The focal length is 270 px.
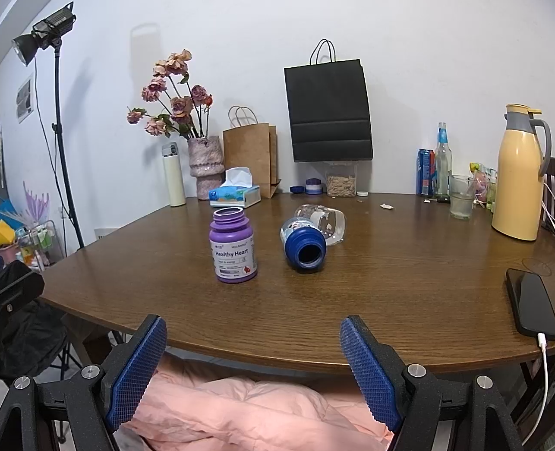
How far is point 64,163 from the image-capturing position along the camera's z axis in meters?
0.847

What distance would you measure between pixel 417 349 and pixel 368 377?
0.189 m

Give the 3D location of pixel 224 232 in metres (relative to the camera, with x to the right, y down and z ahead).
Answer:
(-0.073, 0.009, 0.360)

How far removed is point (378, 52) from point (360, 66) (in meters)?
0.188

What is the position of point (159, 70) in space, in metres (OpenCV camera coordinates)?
(-0.396, -0.553, 0.746)

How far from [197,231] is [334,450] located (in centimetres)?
54.8

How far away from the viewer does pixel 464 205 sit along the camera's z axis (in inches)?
22.89

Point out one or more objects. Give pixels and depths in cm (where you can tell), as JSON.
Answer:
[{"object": "pink jacket", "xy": [258, 418], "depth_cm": 20.3}, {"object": "flower vase", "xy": [207, 165], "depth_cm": 94.0}, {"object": "black phone", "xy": [532, 304]}, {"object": "tissue box", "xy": [235, 194], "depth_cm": 79.4}, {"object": "yellow jug", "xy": [519, 176]}, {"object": "brown table", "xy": [387, 297], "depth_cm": 31.0}]

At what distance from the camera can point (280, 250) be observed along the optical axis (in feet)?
1.568

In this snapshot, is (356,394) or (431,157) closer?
(356,394)

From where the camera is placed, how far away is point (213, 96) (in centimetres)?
95.4

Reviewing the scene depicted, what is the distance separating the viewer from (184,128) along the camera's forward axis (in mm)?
902

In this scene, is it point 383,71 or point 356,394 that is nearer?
point 356,394

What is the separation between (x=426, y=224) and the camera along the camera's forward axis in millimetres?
564

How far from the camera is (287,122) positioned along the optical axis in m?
0.927

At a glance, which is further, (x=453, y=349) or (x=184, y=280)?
(x=184, y=280)

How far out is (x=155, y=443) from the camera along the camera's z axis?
0.730 feet

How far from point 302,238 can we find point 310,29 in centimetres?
85.3
